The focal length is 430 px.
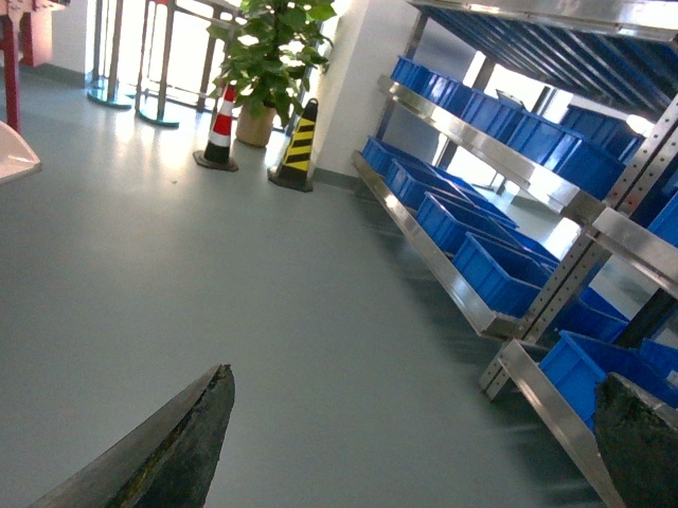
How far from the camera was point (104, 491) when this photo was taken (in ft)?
0.21

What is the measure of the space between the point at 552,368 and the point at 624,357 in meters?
0.41

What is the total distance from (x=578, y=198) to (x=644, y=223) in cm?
23.6

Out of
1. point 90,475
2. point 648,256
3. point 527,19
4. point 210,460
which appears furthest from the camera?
point 527,19

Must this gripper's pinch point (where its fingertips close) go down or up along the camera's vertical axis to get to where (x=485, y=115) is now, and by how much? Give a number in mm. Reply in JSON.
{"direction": "up", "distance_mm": 707}

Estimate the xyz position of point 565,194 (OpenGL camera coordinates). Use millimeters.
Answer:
(750, 238, -1457)

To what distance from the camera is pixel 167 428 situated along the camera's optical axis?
7.6cm

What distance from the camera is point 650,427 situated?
0.08 m

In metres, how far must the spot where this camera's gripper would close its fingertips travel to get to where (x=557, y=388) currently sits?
1.51

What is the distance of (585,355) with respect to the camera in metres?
1.33

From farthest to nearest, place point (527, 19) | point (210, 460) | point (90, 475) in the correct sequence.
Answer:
point (527, 19) > point (210, 460) > point (90, 475)

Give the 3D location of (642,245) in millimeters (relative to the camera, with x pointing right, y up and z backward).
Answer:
(844, 51, -1206)

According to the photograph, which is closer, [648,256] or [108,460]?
[108,460]

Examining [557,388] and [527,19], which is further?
[527,19]

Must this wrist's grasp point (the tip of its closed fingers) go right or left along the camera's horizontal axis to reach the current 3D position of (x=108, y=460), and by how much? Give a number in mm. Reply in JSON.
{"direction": "left", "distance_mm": 49}

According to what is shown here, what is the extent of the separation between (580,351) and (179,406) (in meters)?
1.51

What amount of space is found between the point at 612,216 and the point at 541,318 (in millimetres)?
497

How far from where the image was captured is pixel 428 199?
7.545 feet

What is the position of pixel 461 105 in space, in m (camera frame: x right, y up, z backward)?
(0.586, 0.820, -2.189)

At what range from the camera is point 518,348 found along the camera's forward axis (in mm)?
1545

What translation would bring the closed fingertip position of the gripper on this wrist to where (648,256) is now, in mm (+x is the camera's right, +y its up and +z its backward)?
(837, 40, -1083)

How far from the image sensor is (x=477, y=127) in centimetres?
199.5

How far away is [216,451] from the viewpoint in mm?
91

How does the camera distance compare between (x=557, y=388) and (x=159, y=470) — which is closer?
(x=159, y=470)

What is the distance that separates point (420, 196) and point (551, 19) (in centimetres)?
107.2

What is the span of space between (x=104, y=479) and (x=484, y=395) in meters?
1.98

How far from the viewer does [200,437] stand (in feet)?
0.28
